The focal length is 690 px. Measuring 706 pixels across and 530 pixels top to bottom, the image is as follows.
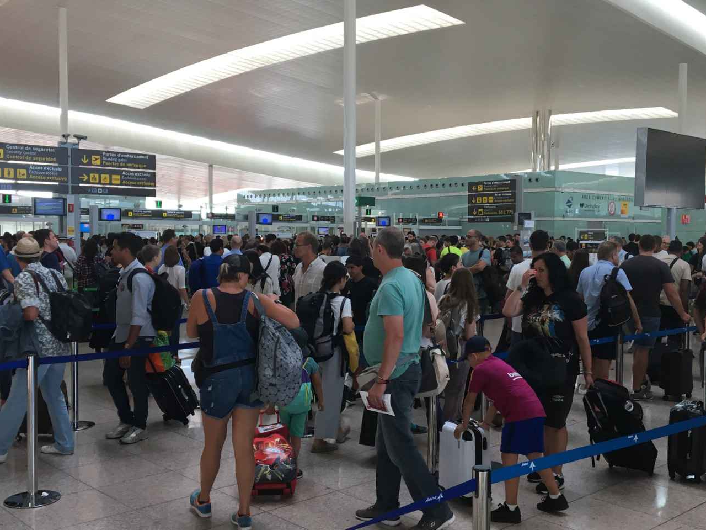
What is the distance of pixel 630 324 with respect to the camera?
7919 mm

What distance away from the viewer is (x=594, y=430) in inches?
205

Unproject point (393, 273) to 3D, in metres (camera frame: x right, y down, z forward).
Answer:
(0.23, 0.05, 3.92)

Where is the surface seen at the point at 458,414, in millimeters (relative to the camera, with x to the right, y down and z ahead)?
(923, 1308, 5964)

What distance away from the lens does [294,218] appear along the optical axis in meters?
29.6

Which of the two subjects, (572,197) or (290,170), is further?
(290,170)

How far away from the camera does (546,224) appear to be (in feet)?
82.1

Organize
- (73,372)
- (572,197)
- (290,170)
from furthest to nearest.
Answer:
1. (290,170)
2. (572,197)
3. (73,372)

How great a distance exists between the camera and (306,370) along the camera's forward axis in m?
5.24

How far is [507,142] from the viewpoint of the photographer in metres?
40.1

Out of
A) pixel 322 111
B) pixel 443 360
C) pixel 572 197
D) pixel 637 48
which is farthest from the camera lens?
pixel 322 111

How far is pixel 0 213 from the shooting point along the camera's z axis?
87.4ft

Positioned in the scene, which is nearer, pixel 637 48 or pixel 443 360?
pixel 443 360

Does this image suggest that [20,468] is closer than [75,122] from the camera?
Yes

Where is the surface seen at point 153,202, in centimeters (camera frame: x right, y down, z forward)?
(-1768, -554, 6124)

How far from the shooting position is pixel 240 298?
13.1 feet

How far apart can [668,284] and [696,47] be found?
1591cm

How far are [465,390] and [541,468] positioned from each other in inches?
131

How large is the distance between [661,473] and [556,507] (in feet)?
4.16

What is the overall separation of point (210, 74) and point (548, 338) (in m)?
22.8

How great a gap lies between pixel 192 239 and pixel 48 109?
18.4m

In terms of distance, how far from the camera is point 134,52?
2173cm

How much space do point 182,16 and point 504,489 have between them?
56.0 ft
